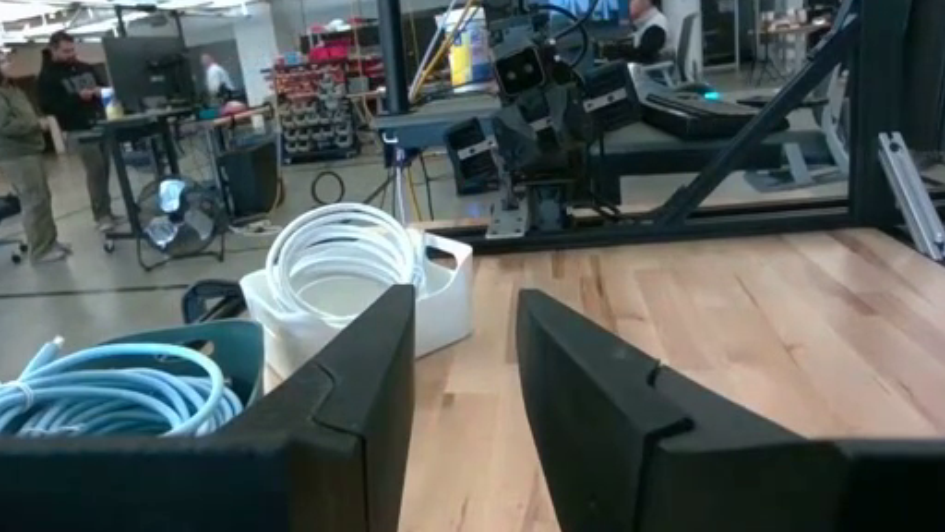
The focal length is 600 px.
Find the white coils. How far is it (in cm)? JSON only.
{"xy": [347, 270], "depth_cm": 57.8}
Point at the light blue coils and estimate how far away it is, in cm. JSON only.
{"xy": [93, 388], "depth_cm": 39.4}
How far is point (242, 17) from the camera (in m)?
5.33
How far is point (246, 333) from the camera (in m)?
0.47
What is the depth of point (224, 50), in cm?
534.4
